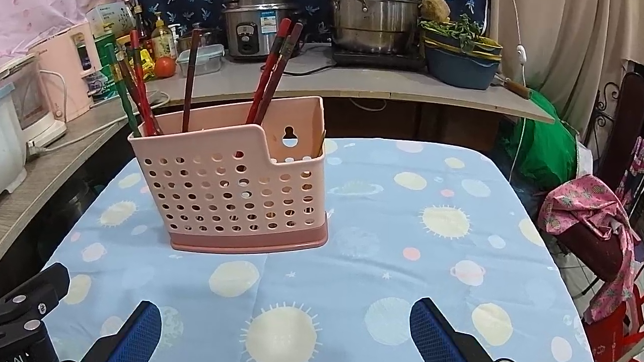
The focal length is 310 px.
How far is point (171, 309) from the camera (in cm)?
28.8
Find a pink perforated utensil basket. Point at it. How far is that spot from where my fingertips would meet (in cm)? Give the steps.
Where the fingertips would meet: pixel (288, 303), depth ≈ 12.9 cm
Pink perforated utensil basket: pixel (229, 186), depth ≈ 28.7 cm
Ahead = object depth - fingertip depth = 28.7 - 12.9 = 15.8 cm
Right of the fingertips ≈ -5.4 cm
Down from the fingertips ≈ -6.7 cm
Distance = sqrt(ahead^2 + right^2 + down^2) = sqrt(15.8^2 + (-5.4)^2 + (-6.7)^2) = 18.0 cm
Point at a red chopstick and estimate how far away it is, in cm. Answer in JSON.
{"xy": [284, 25], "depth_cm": 25.9}
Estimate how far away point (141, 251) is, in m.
0.35
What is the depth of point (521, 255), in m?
0.29
